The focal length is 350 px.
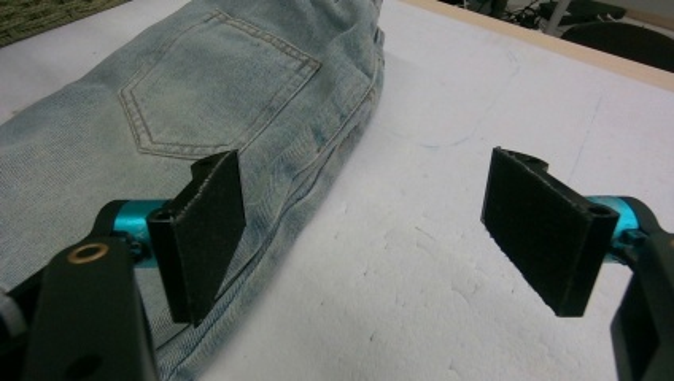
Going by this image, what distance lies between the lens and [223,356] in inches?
6.17

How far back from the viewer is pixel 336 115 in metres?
0.202

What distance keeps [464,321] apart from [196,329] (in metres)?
0.127

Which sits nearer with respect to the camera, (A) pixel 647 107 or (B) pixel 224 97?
(B) pixel 224 97

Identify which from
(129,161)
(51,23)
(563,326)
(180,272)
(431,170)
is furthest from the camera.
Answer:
(51,23)

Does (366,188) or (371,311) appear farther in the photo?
(366,188)

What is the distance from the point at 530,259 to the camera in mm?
91

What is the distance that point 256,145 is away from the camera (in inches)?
7.66

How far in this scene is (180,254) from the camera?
72 millimetres

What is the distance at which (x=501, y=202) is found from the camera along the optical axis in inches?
4.04

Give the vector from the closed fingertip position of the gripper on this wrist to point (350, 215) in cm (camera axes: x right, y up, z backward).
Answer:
(0.0, -0.9, -9.6)

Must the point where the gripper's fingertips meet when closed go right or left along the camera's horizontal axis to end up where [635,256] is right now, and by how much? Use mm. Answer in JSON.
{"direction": "right", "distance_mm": 56}

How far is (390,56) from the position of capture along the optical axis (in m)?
0.323

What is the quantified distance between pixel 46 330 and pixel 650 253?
105 mm

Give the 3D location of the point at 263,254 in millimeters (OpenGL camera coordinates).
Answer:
(-37, -32, -173)

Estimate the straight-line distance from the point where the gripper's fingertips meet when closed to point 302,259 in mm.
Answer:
87

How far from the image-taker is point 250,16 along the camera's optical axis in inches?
9.55

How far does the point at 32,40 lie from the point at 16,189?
0.208m

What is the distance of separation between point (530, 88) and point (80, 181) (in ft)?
1.126

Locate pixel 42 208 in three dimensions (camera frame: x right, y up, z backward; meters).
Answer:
(-0.173, -0.011, -0.201)

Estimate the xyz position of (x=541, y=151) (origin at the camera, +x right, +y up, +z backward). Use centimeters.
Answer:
(14.7, 2.8, -24.6)

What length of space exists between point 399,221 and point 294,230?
6.2cm

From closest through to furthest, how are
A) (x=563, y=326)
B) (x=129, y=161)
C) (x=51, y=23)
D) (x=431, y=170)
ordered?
1. (x=563, y=326)
2. (x=129, y=161)
3. (x=431, y=170)
4. (x=51, y=23)

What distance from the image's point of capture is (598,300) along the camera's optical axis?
17.8 cm

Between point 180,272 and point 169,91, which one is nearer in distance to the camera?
point 180,272

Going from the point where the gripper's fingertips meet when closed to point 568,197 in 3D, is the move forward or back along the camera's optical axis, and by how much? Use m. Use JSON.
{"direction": "back", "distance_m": 0.034}

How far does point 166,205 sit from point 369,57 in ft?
0.563
